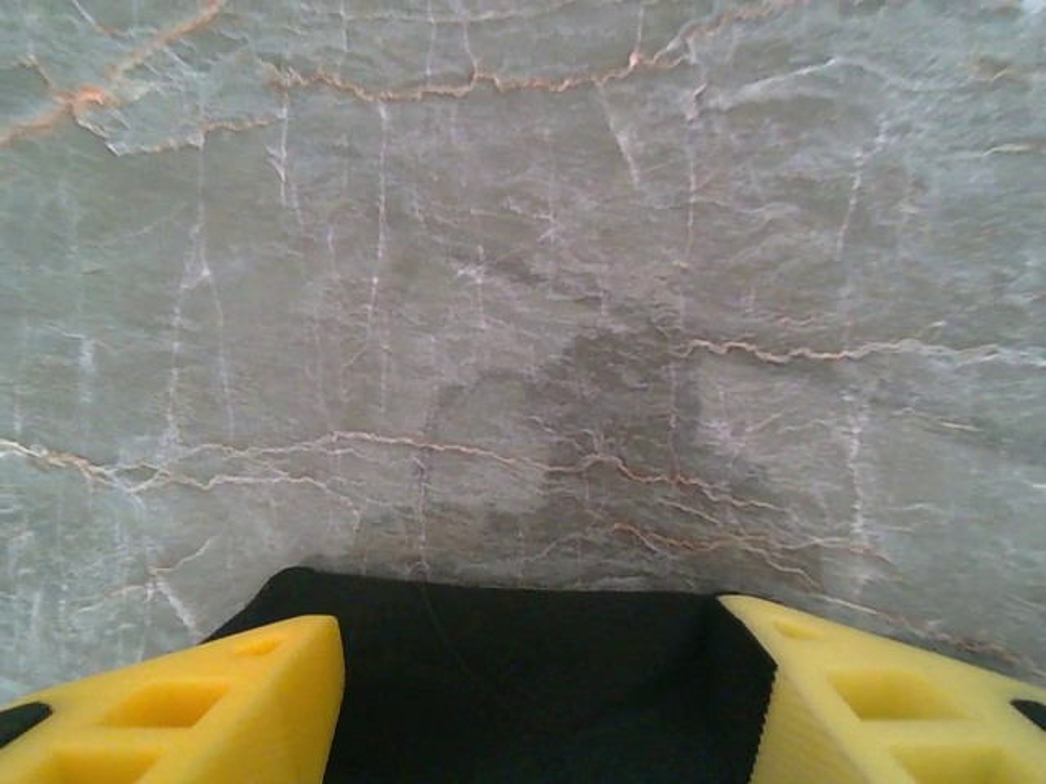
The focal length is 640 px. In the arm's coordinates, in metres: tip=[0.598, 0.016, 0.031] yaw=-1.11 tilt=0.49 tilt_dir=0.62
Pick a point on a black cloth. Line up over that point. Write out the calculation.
Black cloth: pixel (478, 685)
Going straight down, the gripper lands at: (527, 618)
Gap right in the picture ≈ -0.007 m
Gap up in the picture ≈ -0.010 m
Picture right, in the arm's axes = (cos(yaw), sin(yaw)) = (cos(-1.11), sin(-1.11)) = (0.445, -0.896)
Picture up, in the arm's axes = (-sin(yaw), cos(yaw)) = (0.896, 0.445)
Move = gap right * picture right + gap up * picture up = -0.007 * (0.445, -0.896) + (-0.010) * (0.896, 0.445) = (-0.012, 0.002) m
Target = tip + move = (0.598, 0.016) + (-0.012, 0.002) = (0.586, 0.018) m
Length of the move = sqrt((-0.012)^2 + 0.002^2) = 0.012 m
Lined up already (within 0.02 m)? 0.012 < 0.02, so yes
